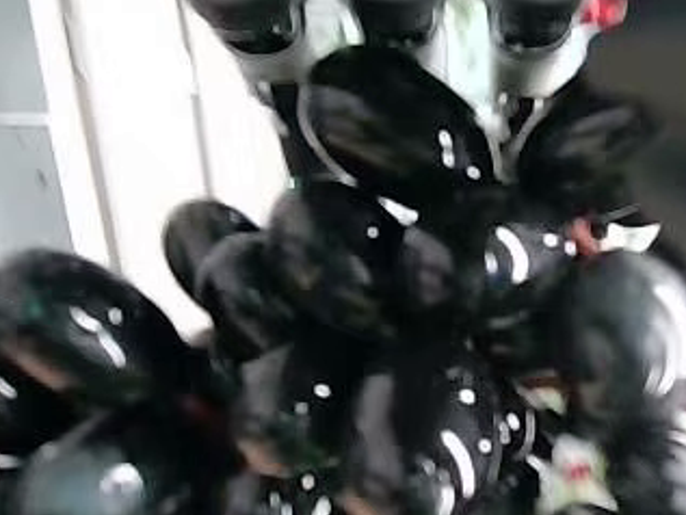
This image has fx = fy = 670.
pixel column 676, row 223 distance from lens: 60 mm
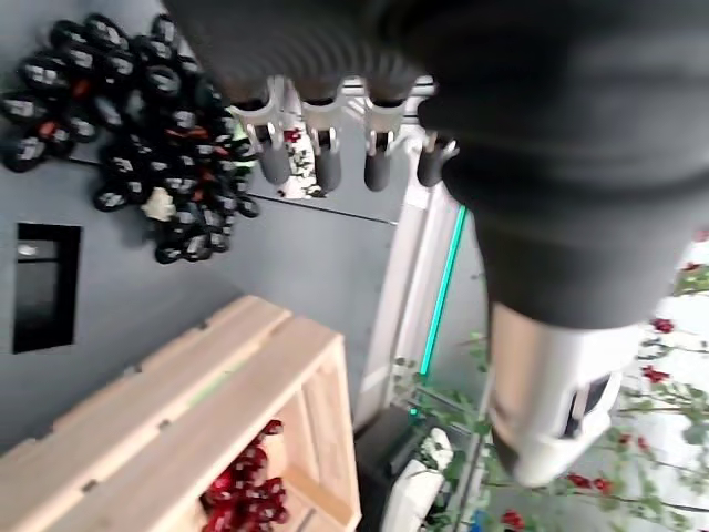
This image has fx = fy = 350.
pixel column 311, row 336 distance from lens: 362 mm
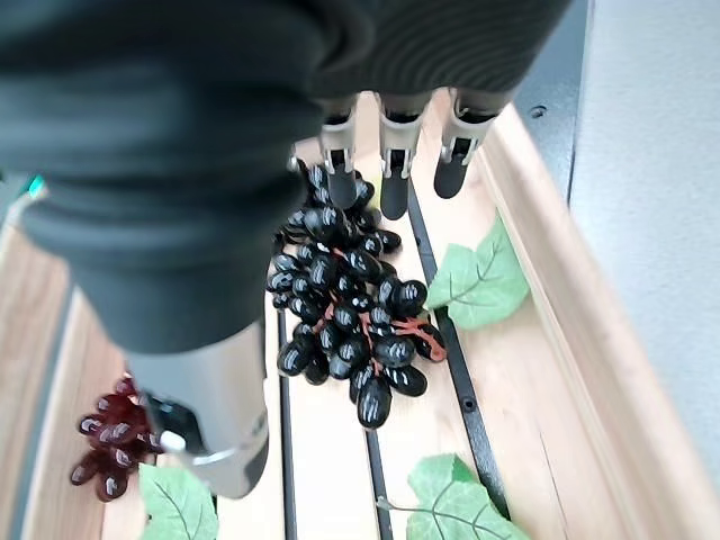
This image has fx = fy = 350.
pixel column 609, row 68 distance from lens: 243 mm
